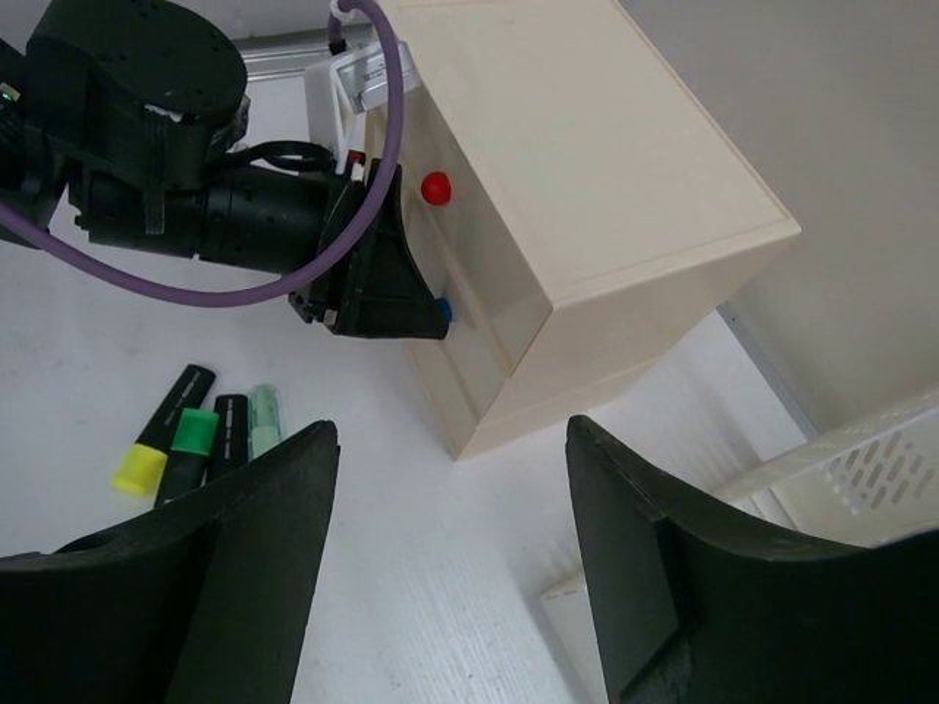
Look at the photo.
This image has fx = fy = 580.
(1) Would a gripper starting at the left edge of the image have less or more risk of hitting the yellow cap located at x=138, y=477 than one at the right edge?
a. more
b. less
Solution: a
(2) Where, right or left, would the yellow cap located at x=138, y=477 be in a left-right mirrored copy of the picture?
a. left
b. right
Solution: b
